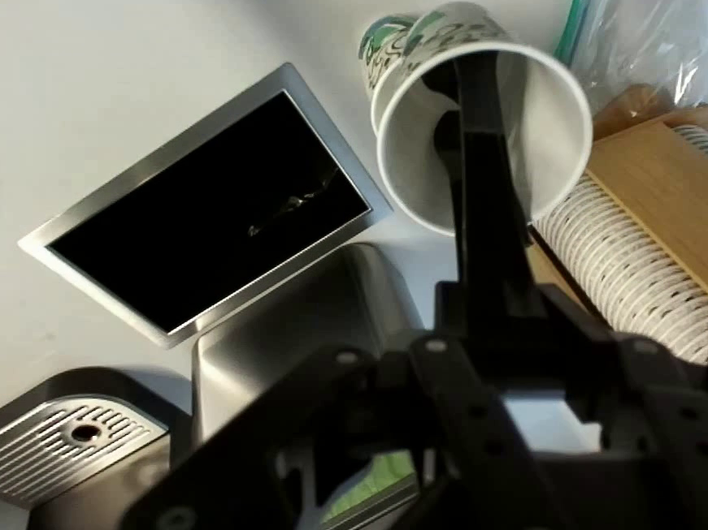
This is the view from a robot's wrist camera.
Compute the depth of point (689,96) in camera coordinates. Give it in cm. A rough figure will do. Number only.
56
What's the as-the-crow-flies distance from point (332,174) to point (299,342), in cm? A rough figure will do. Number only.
16
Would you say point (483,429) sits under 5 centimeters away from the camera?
no
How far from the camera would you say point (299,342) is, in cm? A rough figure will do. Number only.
58
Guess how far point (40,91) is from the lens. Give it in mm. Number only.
465
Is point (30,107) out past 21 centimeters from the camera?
yes
